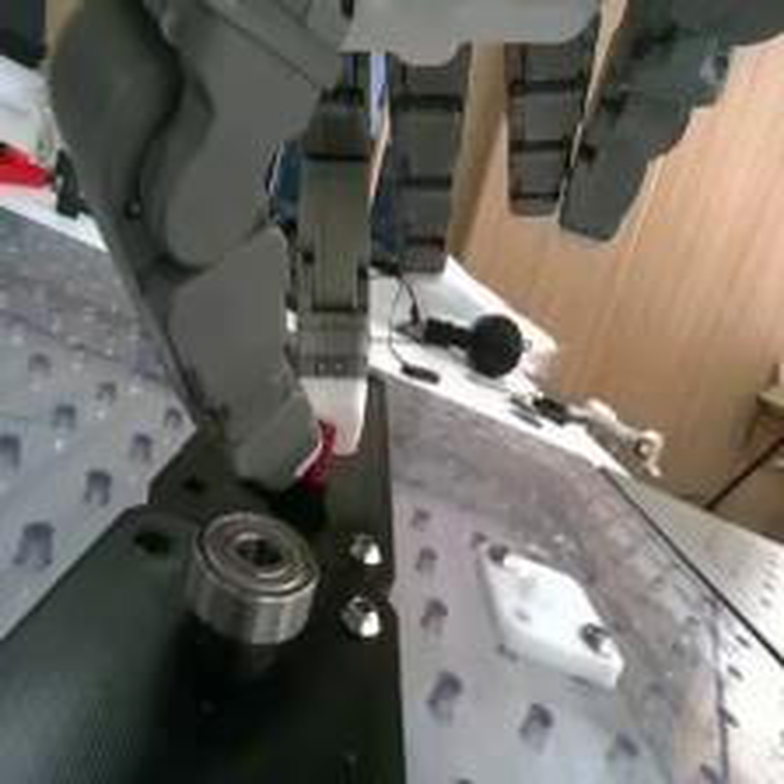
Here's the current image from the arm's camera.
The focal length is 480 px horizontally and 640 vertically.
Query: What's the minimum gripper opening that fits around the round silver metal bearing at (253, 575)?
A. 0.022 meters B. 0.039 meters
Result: A
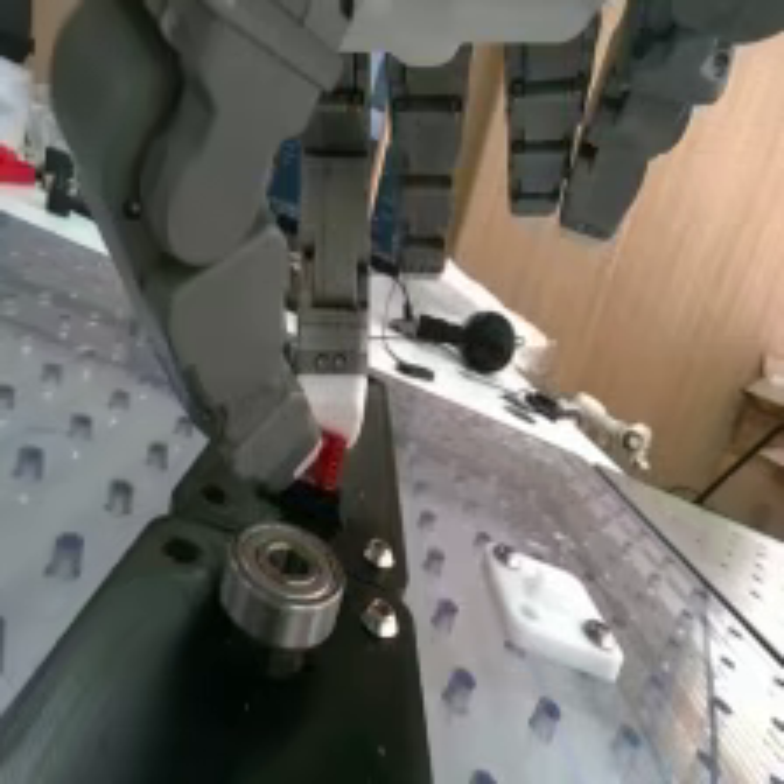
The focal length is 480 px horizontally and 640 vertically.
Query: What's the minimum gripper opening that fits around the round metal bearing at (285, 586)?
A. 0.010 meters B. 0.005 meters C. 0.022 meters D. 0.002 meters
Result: C
